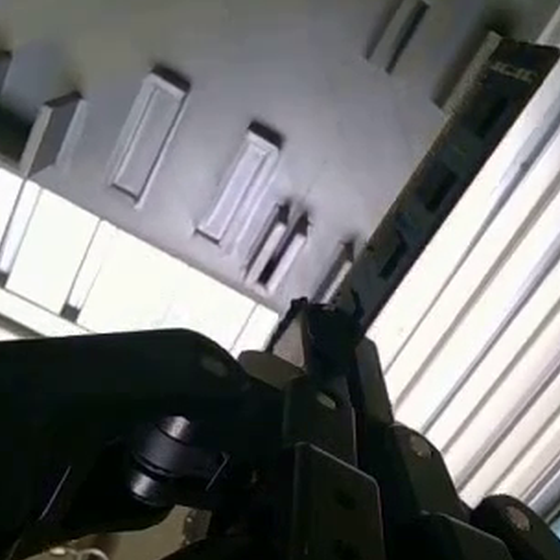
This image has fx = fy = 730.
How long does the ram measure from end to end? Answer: ~63 mm
